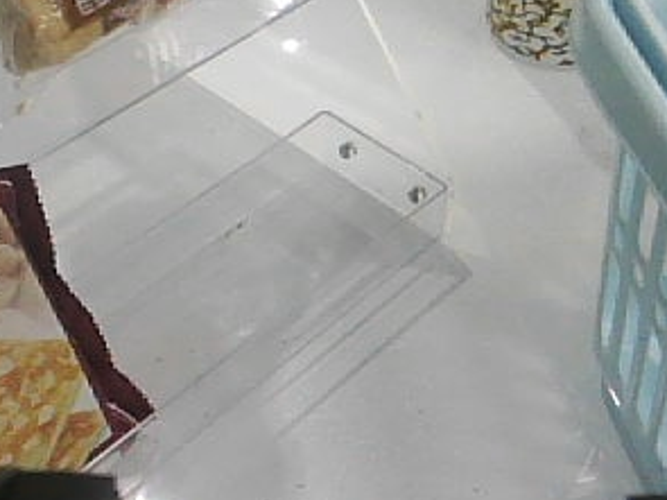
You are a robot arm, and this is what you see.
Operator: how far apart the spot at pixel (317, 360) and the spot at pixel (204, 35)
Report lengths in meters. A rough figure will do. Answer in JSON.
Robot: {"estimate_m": 0.14}
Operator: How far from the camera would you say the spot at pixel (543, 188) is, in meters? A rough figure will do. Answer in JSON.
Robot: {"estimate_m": 0.54}
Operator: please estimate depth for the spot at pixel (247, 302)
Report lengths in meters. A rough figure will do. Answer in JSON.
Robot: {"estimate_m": 0.50}
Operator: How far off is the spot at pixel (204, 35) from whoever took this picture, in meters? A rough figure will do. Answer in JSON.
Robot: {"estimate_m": 0.45}
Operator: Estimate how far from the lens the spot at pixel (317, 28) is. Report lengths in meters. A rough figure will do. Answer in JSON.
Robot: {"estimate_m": 0.64}
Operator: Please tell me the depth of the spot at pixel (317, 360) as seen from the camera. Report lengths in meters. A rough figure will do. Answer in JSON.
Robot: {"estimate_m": 0.47}
